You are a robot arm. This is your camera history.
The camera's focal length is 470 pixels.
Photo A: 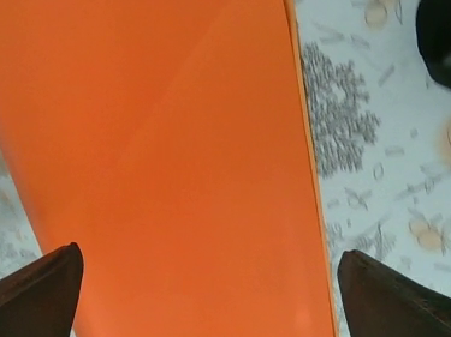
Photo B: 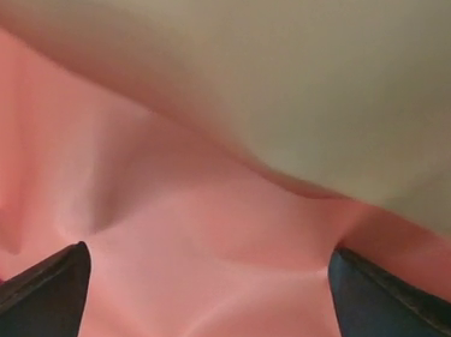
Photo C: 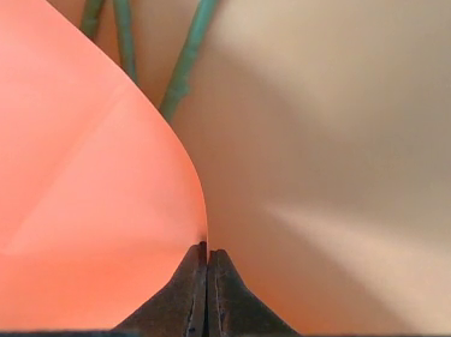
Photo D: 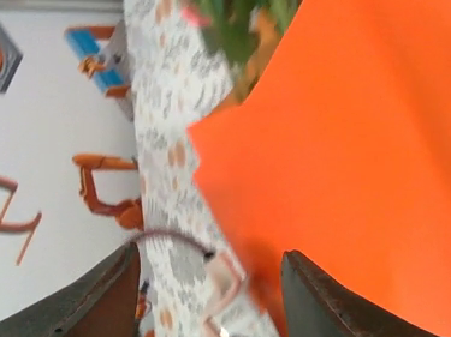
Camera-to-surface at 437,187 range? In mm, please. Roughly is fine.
220 millimeters
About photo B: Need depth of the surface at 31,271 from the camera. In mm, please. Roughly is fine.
116 millimeters
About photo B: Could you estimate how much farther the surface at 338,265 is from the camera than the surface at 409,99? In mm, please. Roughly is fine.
21 millimeters
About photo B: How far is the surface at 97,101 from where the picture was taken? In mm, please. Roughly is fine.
149 millimeters
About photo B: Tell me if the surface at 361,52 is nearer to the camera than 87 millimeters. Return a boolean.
False
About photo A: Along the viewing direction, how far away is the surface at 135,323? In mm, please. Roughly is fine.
380 millimeters
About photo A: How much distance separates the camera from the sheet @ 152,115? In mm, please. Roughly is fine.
274 millimeters
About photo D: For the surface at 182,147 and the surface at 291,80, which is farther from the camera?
The surface at 182,147
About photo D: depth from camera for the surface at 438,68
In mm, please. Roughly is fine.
211 millimeters
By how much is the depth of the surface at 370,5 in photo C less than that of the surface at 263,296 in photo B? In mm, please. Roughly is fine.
26 millimeters
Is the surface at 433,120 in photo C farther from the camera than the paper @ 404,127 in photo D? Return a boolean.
False
